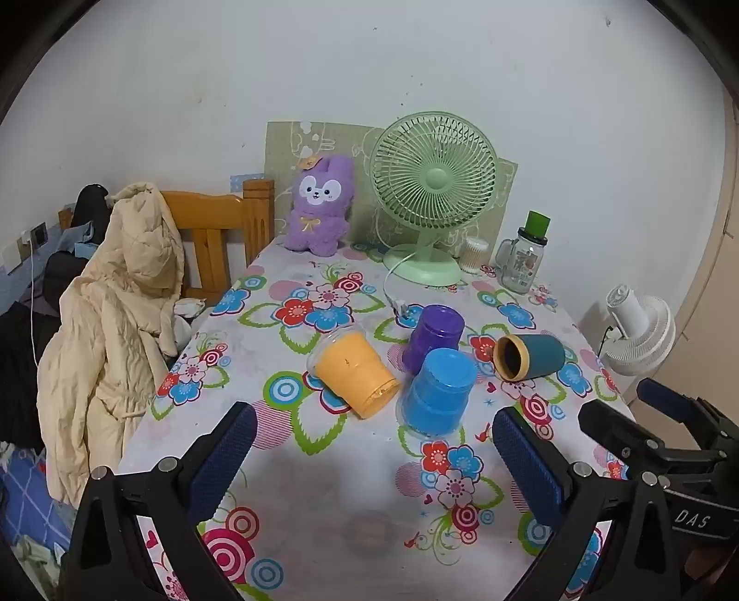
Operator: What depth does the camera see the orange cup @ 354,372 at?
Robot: 27.2cm
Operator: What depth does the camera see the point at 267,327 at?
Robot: 38.7cm
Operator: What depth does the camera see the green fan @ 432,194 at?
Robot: 41.6cm
